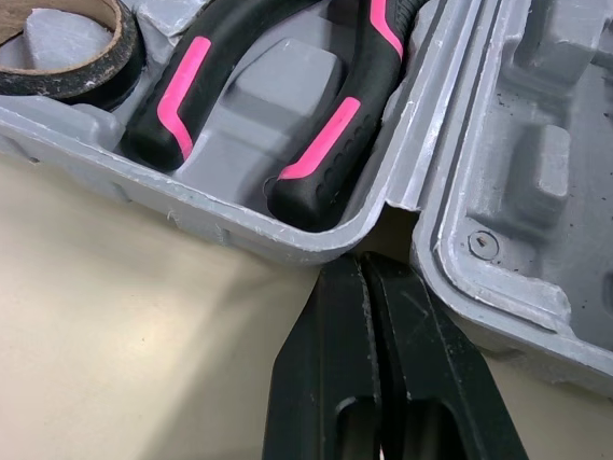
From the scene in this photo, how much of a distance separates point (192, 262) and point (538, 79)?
11.1 centimetres

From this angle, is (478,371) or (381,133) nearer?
(478,371)

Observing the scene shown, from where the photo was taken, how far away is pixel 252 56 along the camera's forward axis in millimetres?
116

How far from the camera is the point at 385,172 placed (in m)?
0.087

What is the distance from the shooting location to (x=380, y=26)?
0.360 ft

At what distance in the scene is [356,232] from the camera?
8.0 cm

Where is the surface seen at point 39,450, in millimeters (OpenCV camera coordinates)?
(-49, 40, 79)

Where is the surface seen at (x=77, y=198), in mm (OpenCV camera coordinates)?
(-53, -7, 99)

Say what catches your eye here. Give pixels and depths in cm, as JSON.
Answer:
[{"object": "tool case", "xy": [535, 182], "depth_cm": 9.9}, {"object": "pliers", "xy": [347, 117], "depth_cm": 9.3}, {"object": "tabletop", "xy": [116, 334], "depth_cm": 8.8}]

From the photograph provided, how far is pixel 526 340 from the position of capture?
0.247ft

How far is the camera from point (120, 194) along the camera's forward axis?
93 mm

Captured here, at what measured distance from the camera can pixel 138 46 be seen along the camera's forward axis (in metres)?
0.105

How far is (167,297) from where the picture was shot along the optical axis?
91mm

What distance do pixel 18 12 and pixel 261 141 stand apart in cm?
6.8

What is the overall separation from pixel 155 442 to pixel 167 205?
0.045 m

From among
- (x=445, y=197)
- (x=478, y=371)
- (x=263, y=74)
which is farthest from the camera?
(x=263, y=74)

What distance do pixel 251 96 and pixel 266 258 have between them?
0.042 metres
